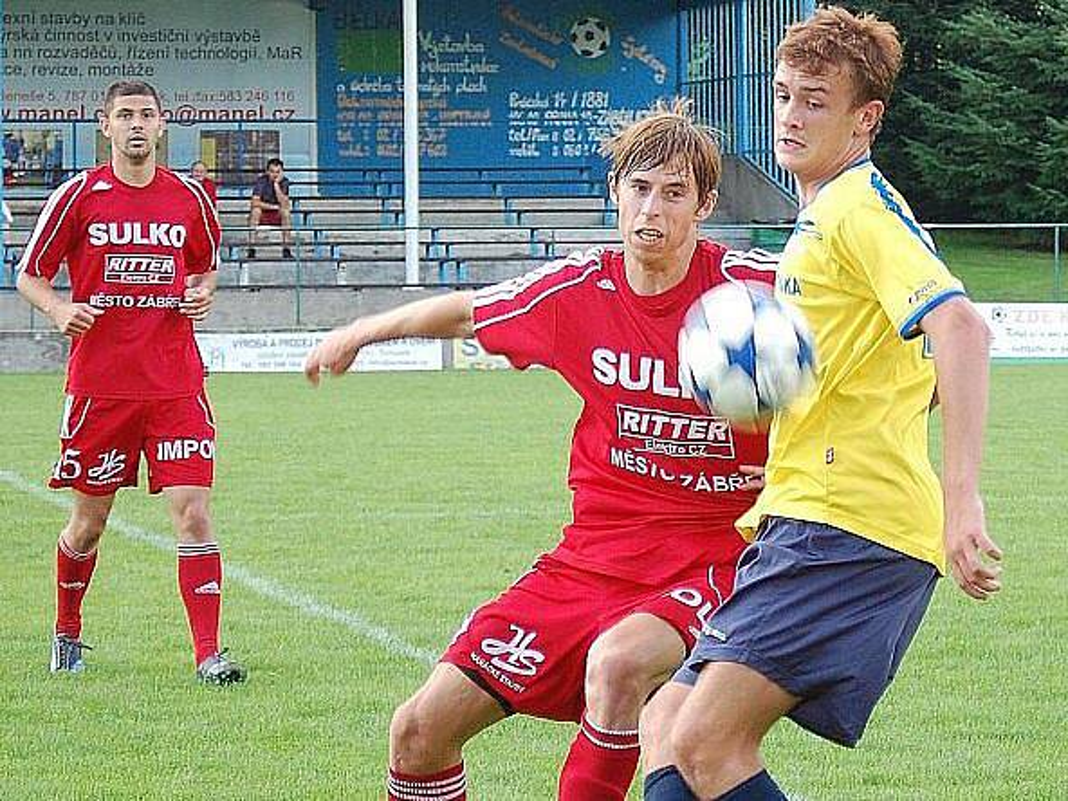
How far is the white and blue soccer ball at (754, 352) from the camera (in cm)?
436.7
